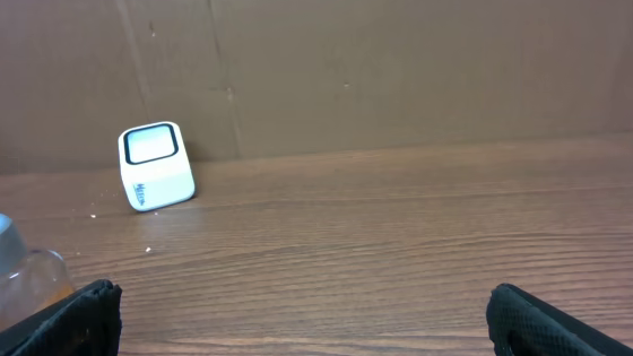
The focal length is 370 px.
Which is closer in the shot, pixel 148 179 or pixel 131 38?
pixel 148 179

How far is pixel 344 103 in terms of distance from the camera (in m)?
0.59

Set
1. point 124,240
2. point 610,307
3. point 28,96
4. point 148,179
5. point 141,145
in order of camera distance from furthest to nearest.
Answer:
point 28,96, point 141,145, point 148,179, point 124,240, point 610,307

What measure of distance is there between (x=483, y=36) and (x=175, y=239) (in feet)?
1.67

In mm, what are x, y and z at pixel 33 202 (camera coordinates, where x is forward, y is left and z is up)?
(571, 448, -39)

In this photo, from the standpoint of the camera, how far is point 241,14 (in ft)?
1.76

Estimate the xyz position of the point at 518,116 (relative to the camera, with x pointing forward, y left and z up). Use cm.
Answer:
(58.7, -32.4, 9.8)

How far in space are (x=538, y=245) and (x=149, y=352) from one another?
377mm

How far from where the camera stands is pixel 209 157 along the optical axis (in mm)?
654

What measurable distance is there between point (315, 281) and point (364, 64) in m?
0.35

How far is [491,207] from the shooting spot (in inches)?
17.31

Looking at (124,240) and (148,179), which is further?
(148,179)

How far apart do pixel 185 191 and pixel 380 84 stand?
0.34m

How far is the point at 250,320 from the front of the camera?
32.4 cm

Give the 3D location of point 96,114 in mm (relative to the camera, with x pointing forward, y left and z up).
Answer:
(629, 384, 111)

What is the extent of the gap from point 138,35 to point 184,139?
18.0 centimetres

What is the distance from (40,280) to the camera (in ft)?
0.68

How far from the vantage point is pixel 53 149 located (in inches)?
26.27

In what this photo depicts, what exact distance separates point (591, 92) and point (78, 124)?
0.85m

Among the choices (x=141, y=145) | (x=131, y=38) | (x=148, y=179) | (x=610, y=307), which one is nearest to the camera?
(x=610, y=307)

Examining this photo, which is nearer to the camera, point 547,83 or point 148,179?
point 148,179

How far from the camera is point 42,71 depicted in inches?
23.51

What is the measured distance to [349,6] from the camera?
1.716 feet
